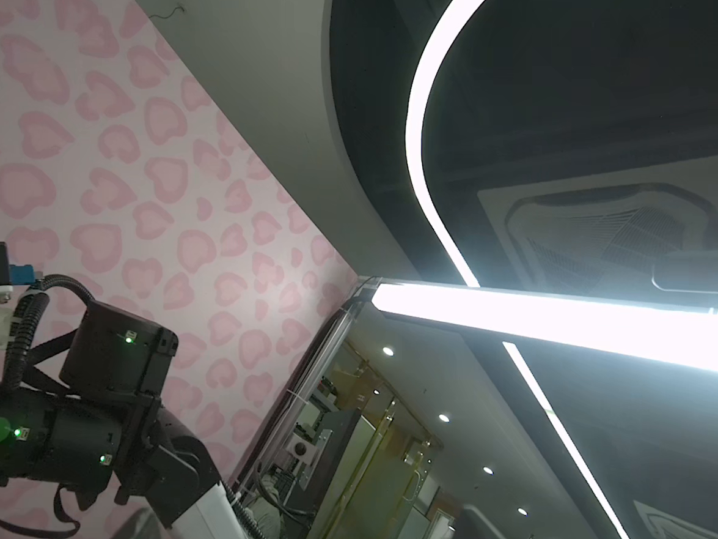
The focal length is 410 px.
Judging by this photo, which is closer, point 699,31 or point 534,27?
point 699,31

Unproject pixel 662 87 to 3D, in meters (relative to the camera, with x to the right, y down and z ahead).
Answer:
(1.094, -0.616, 1.735)

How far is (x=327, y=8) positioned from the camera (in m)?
1.82

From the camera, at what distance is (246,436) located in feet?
2.46

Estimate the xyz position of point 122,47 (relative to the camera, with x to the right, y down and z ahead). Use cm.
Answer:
(-36.2, -31.5, 60.0)

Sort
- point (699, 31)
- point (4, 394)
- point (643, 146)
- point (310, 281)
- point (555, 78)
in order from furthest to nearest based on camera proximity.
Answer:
point (555, 78)
point (643, 146)
point (699, 31)
point (310, 281)
point (4, 394)

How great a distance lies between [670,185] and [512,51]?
0.81m

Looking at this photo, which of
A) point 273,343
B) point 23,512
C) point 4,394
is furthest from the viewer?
point 273,343

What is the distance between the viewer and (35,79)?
0.52 metres

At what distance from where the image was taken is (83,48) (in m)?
0.56

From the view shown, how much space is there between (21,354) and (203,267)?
0.45m

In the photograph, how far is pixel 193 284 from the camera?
2.241 ft

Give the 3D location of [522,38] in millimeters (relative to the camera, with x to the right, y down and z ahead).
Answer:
(661, -891, 1892)

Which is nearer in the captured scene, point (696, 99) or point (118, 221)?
point (118, 221)

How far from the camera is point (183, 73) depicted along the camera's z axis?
667 millimetres

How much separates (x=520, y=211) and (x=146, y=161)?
196.9 cm

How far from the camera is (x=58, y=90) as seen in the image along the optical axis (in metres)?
0.54

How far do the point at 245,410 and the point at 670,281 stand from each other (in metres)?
0.65

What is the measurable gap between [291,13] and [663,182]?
1.67m

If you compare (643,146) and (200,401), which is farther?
(643,146)

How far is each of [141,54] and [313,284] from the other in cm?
48.0

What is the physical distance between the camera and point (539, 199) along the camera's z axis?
2.12 metres

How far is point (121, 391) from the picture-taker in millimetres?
279
